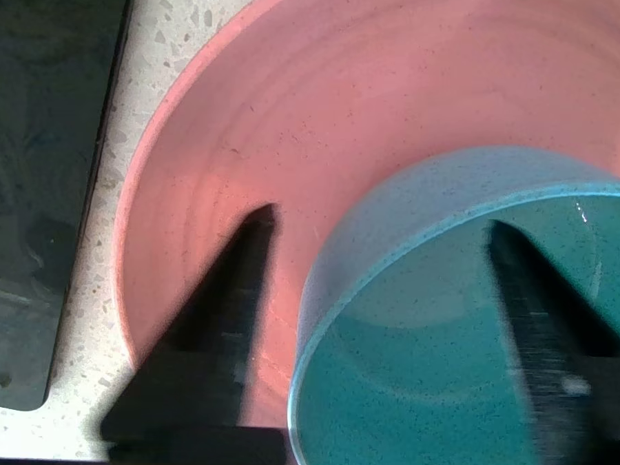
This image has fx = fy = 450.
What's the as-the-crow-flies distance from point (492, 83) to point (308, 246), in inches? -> Approx. 3.1 inches.
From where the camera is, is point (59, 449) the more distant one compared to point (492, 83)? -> Yes.
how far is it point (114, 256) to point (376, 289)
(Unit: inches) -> Approx. 3.4 inches.
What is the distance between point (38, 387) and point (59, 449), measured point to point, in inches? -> Approx. 1.4 inches.
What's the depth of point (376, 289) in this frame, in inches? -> Approx. 5.9 inches.
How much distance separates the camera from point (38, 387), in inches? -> Approx. 7.0 inches.
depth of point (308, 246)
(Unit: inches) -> Approx. 6.1 inches.
